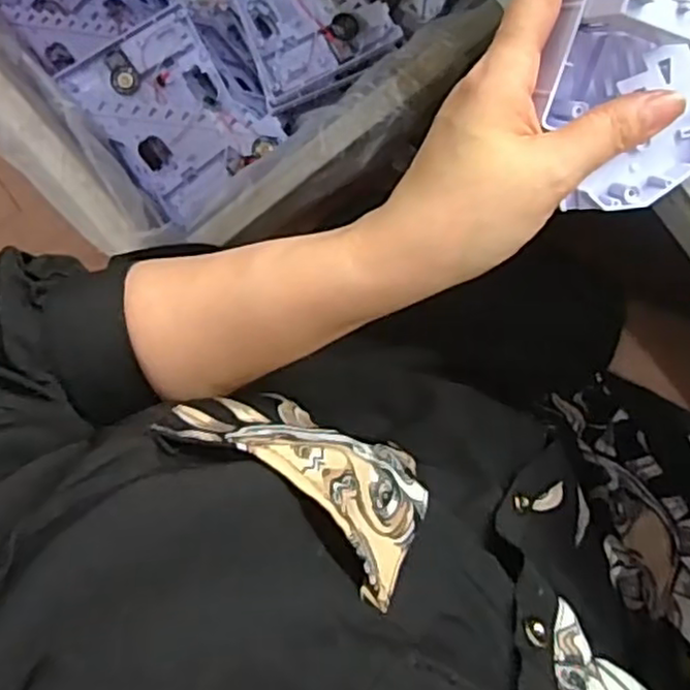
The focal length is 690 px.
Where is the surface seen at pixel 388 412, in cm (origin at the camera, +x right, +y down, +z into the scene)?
(2.3, 3.0, 38.6)

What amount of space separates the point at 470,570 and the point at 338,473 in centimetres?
7.7

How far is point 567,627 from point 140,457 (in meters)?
0.19

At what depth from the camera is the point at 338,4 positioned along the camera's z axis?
23.31 inches

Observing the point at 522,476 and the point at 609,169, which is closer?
the point at 609,169

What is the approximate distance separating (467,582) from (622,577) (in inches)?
7.98

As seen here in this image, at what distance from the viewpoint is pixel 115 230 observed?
0.56 metres

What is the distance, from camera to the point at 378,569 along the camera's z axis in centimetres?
26.7

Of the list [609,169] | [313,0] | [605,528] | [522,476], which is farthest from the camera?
[313,0]

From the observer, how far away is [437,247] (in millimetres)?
251

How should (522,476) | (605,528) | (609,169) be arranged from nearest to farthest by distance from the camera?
(609,169), (522,476), (605,528)

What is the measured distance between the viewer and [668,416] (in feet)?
1.70

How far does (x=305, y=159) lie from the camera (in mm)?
573

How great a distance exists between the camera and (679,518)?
52.1 centimetres

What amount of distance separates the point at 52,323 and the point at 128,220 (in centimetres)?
28.1

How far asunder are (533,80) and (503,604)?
204 millimetres

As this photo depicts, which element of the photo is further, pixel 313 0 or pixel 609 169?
pixel 313 0

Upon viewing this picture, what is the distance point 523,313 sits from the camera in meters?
0.51

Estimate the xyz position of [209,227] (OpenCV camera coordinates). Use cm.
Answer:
(-11.3, -10.2, 57.1)

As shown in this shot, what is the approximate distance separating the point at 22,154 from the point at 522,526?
0.47 meters

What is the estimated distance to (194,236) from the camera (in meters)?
0.57

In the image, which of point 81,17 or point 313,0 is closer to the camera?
point 313,0

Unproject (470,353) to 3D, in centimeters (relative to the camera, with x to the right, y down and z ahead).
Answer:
(9.0, 0.0, 51.5)
